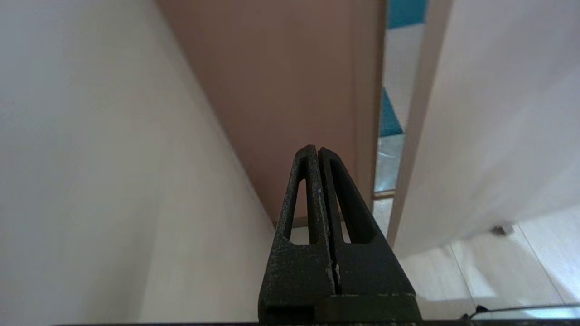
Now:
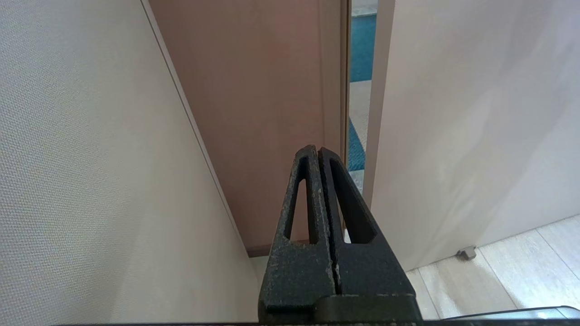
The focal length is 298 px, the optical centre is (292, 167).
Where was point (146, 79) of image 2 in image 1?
[158, 92]
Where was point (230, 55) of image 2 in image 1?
[247, 40]
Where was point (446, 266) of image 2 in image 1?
[480, 241]
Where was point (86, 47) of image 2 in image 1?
[87, 89]
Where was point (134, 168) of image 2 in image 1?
[157, 203]
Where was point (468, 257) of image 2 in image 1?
[505, 232]
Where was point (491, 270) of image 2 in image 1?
[529, 246]
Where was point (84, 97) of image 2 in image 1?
[93, 152]
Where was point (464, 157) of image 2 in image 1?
[512, 141]
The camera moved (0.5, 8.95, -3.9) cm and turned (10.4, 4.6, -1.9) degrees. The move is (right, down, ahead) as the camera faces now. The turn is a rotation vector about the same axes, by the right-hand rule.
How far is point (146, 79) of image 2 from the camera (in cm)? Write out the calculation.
Match in image 1: (158, 92)
Lens distortion: small
Corrected for the turn = (158, 92) rotated by (-10.4, -4.6, 1.9) degrees = (134, 141)
Parallax in y = 141 − 79 = 62 px
Pixels from centre = 141 − 167 = -26 px
Depth = (focal length × move down − pixels from centre × move ahead) ÷ parallax = (298 × 8.95 − (-26) × (-3.9)) ÷ 62 = (2667.1 − 101.4) ÷ 62 = 2565.7 ÷ 62 = 41.4 cm
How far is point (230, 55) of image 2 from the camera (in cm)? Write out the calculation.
Match in image 1: (247, 40)
Lens distortion: small
Corrected for the turn = (247, 40) rotated by (-10.4, -4.6, 1.9) degrees = (229, 97)
Parallax in y = 97 − 55 = 42 px
Pixels from centre = 97 − 167 = -70 px
Depth = (focal length × move down − pixels from centre × move ahead) ÷ parallax = (298 × 8.95 − (-70) × (-3.9)) ÷ 42 = (2667.1 − 273) ÷ 42 = 2394.1 ÷ 42 = 57.0 cm
